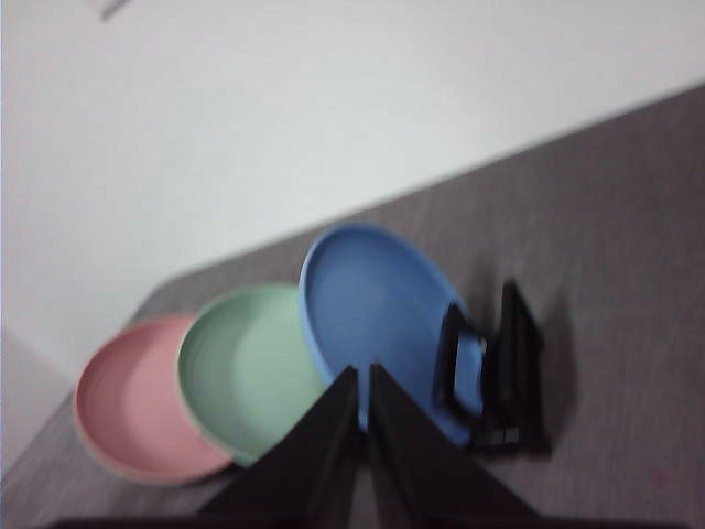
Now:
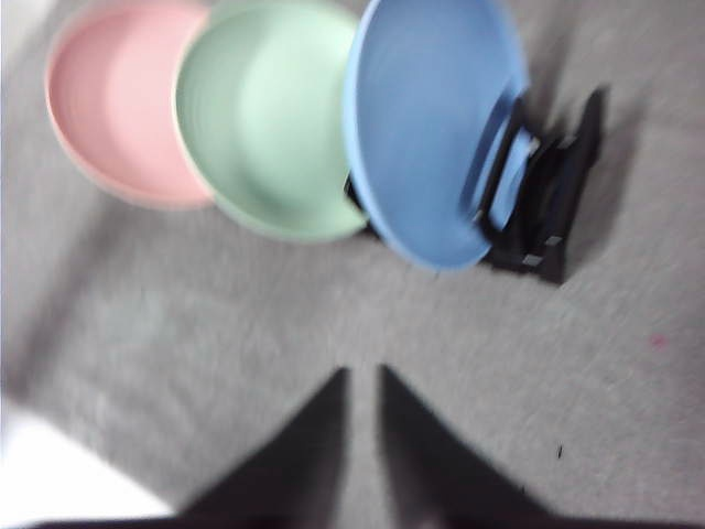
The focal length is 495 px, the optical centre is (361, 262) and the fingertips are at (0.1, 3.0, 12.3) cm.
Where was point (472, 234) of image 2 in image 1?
[447, 420]
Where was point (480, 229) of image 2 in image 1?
[454, 414]
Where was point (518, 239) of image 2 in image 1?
[491, 415]
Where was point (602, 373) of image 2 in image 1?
out of view
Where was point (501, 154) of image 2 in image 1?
[449, 345]
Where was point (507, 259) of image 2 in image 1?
[490, 440]
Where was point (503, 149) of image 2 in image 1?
[450, 341]
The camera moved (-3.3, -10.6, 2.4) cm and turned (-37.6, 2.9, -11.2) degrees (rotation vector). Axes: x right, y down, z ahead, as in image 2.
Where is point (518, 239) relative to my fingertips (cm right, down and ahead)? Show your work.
Match in image 1: (491, 415)
Lens distortion: small
Without the rotation = (491, 415) rotated by (37.6, -2.9, 11.2) degrees = (465, 101)
Disparity in y = 101 - 239 = -138 px
Pixels from centre = 101 - 262 = -161 px
Depth = (focal length * move down - pixels from centre * move ahead) / disparity = (495 * (-10.6) - (-161) * 2.4) / (-138) = (-5247 - (-386.4)) / (-138) = -4860.6 / (-138) = 35.2 cm
Right of the camera = (x - centre x) * depth / focal length = (518 - 361) * 35.2 / 495 = 11.2 cm
Down from the camera = (y - centre y) * depth / focal length = (239 - 262) * 35.2 / 495 = -1.6 cm
From the fingertips = (right, down, depth) - fingertips = (11.2, -1.6, 35.2) - (0.1, 3.0, 12.3) = (11.1, -4.6, 22.9) cm
Would closing now pinch that exact spot? no
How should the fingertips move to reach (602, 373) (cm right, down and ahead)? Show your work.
Match in image 1: out of view, so can't triangulate
Depth ~ 33.5 cm
Right of the camera ~ 16.1 cm
Down from the camera ~ 7.4 cm
From the fingertips = (right, down, depth) - fingertips = (16.1, 7.4, 33.5) - (0.1, 3.0, 12.3) = (16.0, 4.4, 21.2) cm
Would closing now pinch that exact spot? no
